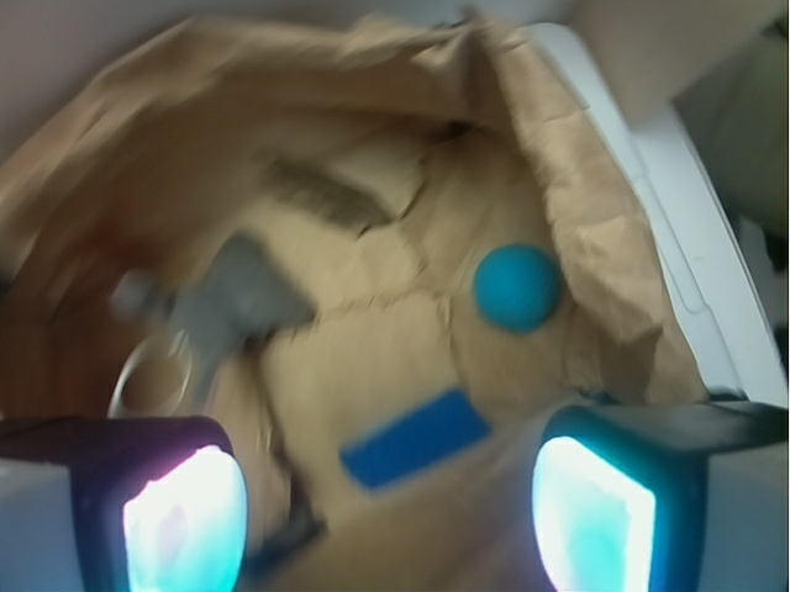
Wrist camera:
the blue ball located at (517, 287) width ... 0.042 m.
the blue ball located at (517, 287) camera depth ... 0.194 m.
